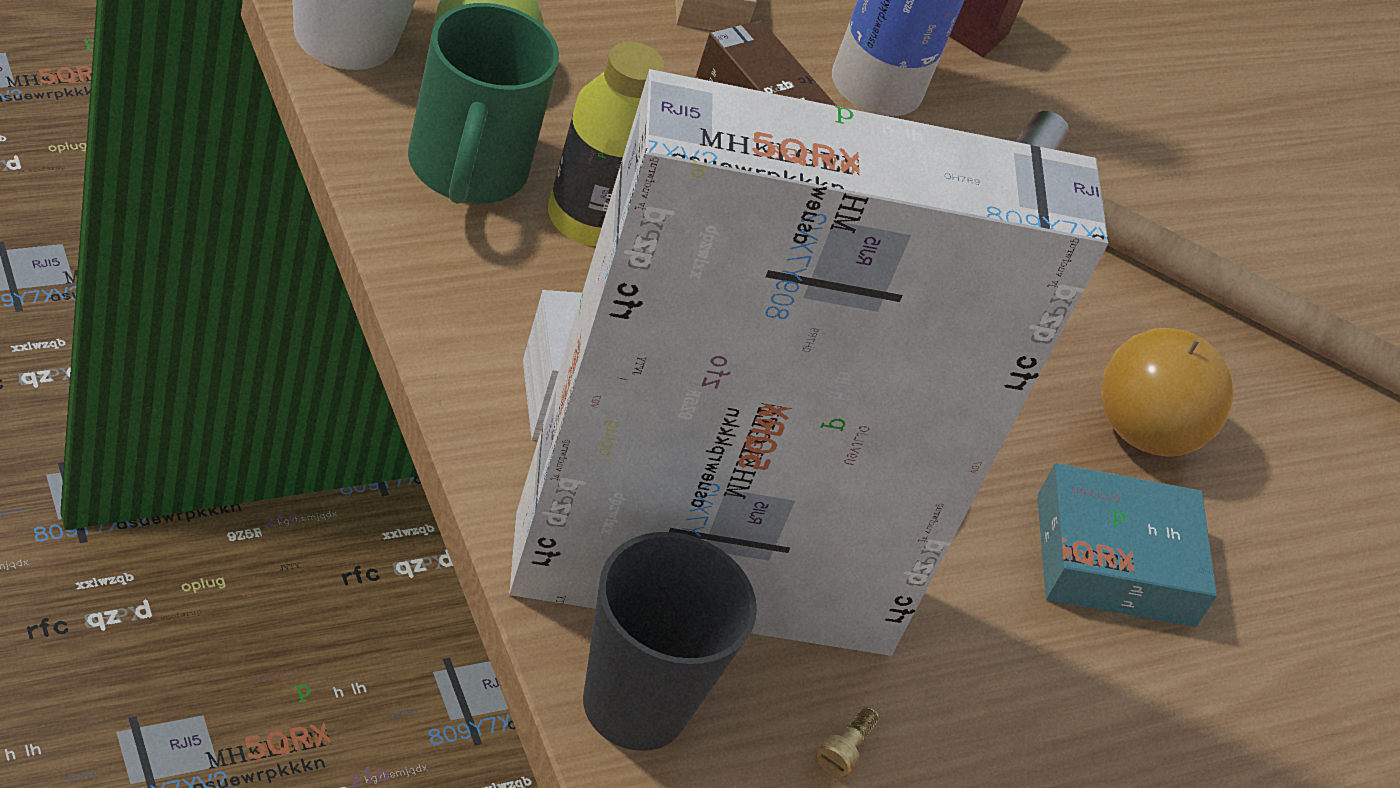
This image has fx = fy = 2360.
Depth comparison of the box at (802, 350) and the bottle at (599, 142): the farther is the bottle.
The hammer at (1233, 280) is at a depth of 1.4 meters.
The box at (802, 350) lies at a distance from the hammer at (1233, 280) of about 0.5 meters.
